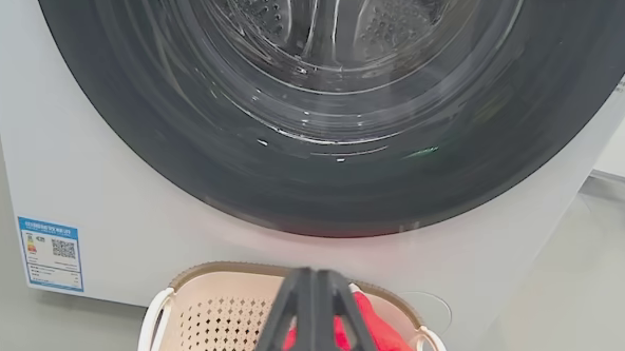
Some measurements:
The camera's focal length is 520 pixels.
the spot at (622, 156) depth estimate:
1151 mm
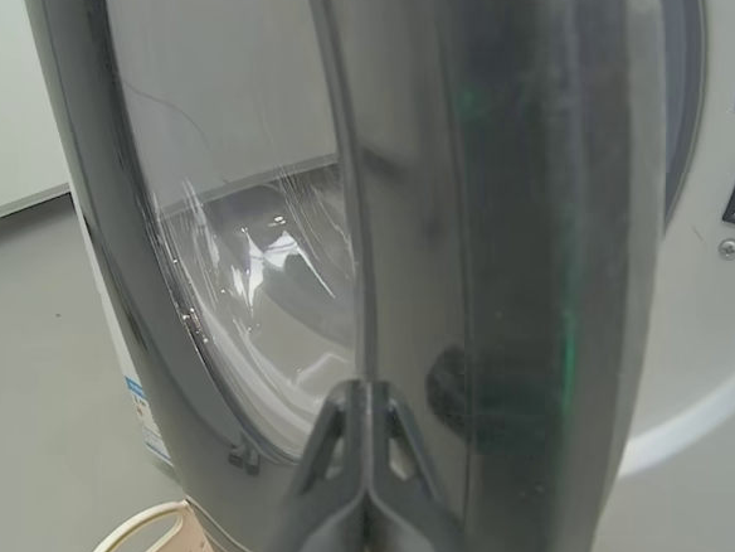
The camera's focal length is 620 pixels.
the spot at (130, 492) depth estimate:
635 mm
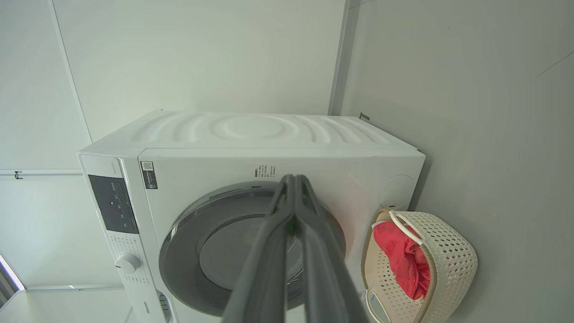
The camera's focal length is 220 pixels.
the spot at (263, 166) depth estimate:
473 mm
